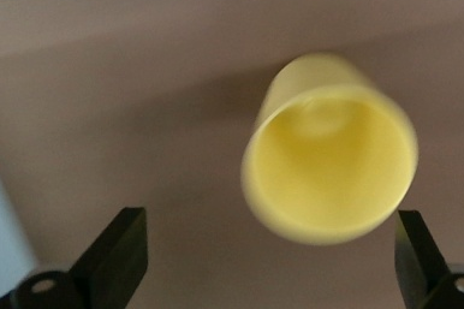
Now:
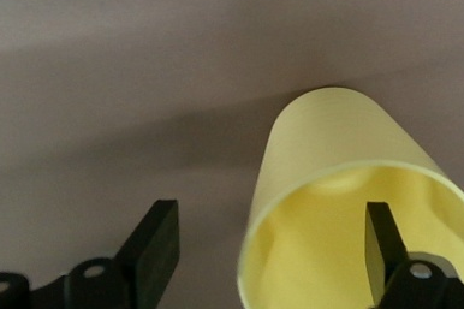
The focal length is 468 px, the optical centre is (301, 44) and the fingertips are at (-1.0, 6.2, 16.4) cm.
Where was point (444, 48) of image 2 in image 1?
[400, 21]
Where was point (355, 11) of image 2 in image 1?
out of view
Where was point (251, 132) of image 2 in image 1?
[256, 91]
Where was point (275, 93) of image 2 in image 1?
[274, 60]
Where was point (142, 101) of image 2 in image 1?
[172, 73]
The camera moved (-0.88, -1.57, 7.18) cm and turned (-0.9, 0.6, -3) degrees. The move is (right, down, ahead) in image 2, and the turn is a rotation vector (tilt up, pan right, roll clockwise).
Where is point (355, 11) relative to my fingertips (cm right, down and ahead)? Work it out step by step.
In image 1: out of view, so can't triangulate
Depth by eye ≈ 20.8 cm
Right of the camera = (x − centre x) × depth ÷ focal length = (355 − 301) × 20.8 ÷ 468 = 2.4 cm
Down from the camera = (y − centre y) × depth ÷ focal length = (11 − 44) × 20.8 ÷ 468 = -1.5 cm
Offset = (right, down, depth) − fingertips = (2.4, -1.5, 20.8) − (-1.0, 6.2, 16.4) = (3.4, -7.7, 4.4) cm
Between the fingers? no
